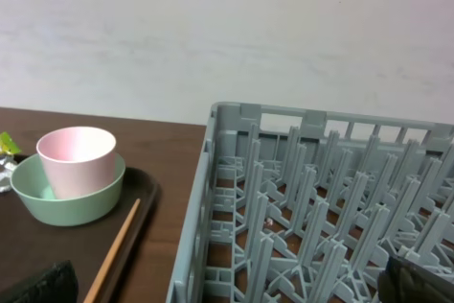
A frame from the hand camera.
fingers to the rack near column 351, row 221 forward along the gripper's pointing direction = 21 cm
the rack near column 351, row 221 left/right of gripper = right
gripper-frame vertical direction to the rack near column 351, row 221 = down
